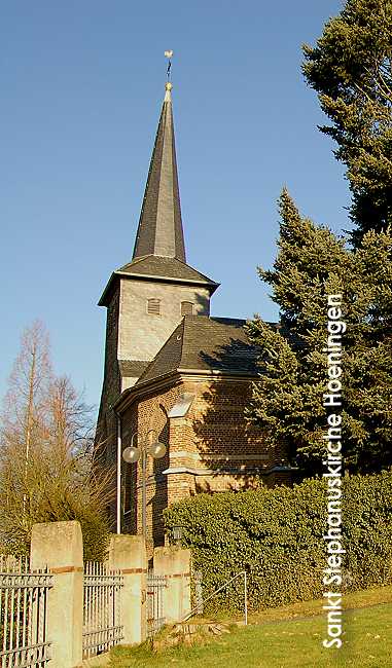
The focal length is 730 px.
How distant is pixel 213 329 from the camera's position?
94.1ft

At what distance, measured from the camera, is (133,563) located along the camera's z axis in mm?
11578

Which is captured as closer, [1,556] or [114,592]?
[1,556]

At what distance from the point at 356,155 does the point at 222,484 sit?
11373mm

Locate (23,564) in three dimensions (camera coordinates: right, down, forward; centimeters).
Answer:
(-194, 259, 812)

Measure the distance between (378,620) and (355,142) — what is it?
1344 centimetres

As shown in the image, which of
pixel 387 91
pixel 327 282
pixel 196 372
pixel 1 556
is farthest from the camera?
pixel 196 372

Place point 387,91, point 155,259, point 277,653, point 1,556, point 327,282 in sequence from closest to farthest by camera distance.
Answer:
point 1,556 < point 277,653 < point 327,282 < point 387,91 < point 155,259

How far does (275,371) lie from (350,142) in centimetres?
713

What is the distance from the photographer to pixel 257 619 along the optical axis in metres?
15.6

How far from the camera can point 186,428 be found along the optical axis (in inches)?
948

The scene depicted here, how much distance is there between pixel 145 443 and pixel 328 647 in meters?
17.9

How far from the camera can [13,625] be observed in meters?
7.50

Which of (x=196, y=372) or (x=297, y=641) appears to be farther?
(x=196, y=372)

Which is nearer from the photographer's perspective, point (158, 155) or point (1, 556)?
point (1, 556)

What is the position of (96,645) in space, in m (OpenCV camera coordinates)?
(-1.34, 4.18, 9.71)

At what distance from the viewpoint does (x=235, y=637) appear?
11.6 metres

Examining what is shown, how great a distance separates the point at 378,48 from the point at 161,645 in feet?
54.1

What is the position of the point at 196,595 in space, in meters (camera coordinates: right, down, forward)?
(0.00, 6.65, 18.42)

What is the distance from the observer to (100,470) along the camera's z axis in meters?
33.2

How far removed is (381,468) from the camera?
58.1 feet

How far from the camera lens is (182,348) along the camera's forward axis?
26.4m

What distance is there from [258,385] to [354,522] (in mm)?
4059
